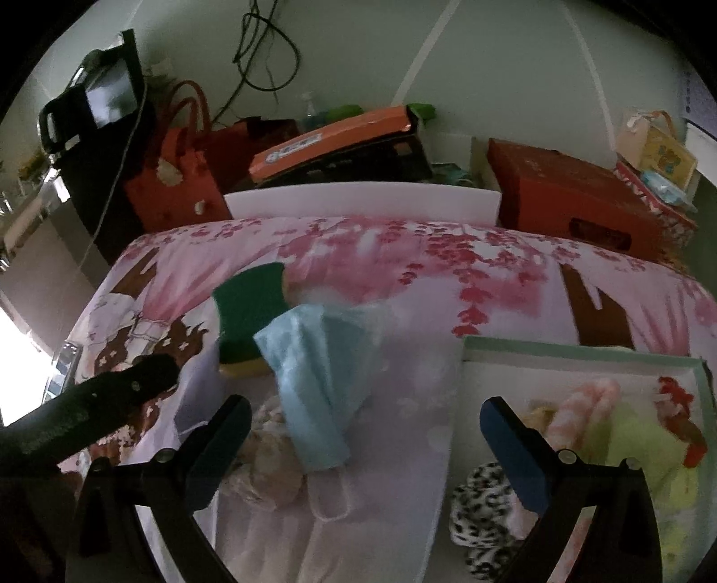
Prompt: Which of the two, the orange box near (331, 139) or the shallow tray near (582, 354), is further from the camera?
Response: That's the orange box.

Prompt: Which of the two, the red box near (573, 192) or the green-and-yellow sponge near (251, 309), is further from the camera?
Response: That's the red box.

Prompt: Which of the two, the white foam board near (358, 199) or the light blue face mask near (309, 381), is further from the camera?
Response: That's the white foam board.

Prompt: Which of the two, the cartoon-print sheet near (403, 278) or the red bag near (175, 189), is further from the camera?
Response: That's the red bag.

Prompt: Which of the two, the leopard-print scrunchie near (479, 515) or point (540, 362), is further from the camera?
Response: That's point (540, 362).

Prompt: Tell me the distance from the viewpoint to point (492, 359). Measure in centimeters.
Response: Roughly 18 centimeters from the viewpoint.

